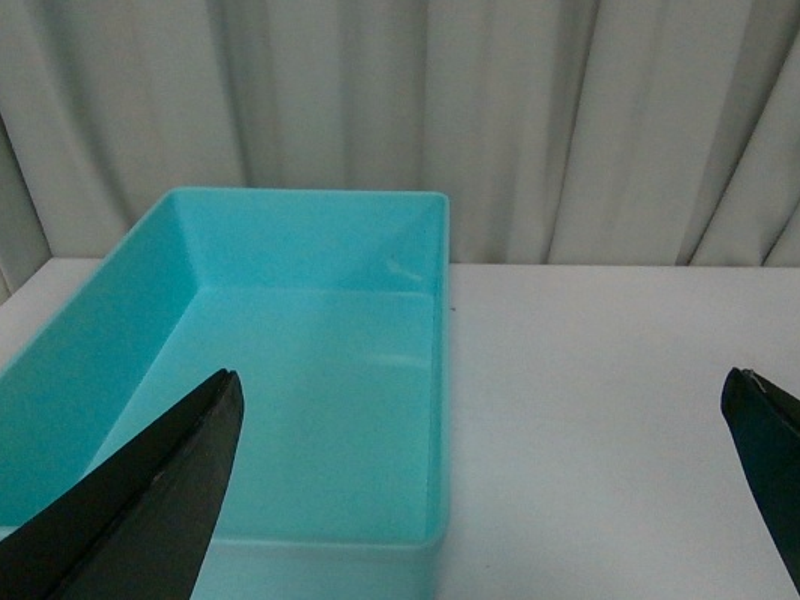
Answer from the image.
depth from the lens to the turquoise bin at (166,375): 46.4 cm
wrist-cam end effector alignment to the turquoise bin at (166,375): left by 20.6 cm, down by 24.8 cm
